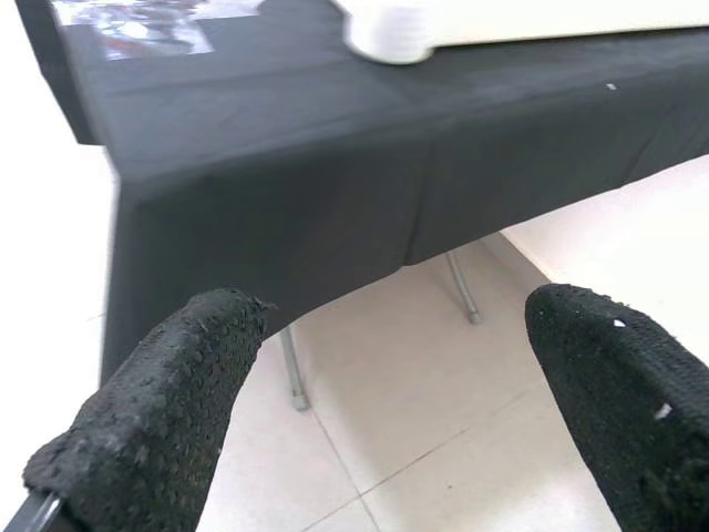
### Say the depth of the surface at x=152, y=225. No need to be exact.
Close to 20 centimeters.

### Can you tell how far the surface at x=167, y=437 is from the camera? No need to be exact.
It's 6 centimeters away.

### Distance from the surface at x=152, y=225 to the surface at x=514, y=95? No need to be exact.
~22 centimeters

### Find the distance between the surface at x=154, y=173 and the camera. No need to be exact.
19 centimeters from the camera.

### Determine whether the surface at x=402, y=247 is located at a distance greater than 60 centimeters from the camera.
no

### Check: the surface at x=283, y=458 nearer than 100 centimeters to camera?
yes

